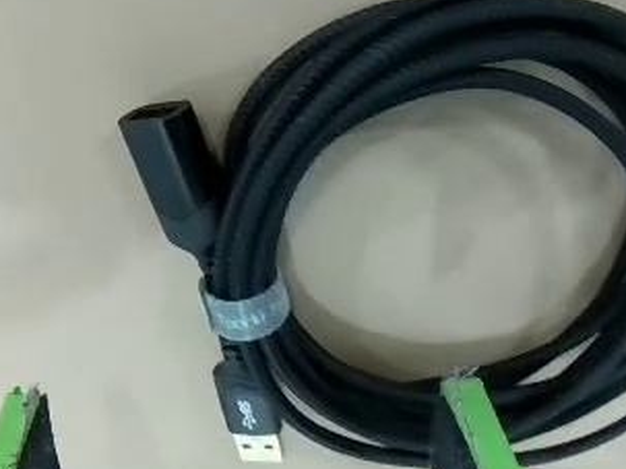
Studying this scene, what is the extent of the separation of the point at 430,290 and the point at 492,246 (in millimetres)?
19

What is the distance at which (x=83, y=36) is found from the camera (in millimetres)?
153

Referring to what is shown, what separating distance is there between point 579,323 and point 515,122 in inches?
2.27

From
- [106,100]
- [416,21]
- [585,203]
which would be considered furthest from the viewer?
[585,203]

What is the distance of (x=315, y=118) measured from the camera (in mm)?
143

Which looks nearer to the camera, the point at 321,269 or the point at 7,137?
the point at 7,137

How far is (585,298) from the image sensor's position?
0.636 ft

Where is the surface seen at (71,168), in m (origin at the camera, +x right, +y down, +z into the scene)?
(-0.056, -0.015, 0.167)

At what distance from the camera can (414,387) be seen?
0.628 ft

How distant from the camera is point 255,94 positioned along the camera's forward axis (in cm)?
15.5

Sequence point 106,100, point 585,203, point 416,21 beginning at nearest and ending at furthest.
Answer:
point 416,21
point 106,100
point 585,203

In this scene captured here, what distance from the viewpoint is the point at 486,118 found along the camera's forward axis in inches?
6.64

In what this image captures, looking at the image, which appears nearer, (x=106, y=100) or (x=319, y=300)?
(x=106, y=100)

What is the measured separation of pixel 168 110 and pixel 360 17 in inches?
1.74

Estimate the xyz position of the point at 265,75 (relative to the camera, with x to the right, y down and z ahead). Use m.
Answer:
(-0.010, -0.033, 0.155)

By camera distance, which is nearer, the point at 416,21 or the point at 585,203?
the point at 416,21

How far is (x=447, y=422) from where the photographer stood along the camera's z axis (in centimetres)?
13.7

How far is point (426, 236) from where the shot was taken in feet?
0.59

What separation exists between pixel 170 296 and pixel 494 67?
9.5 centimetres

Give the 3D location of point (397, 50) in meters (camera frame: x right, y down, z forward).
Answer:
(0.016, -0.035, 0.139)

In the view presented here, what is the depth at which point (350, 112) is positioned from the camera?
0.14 metres

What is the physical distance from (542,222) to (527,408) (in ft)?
0.15
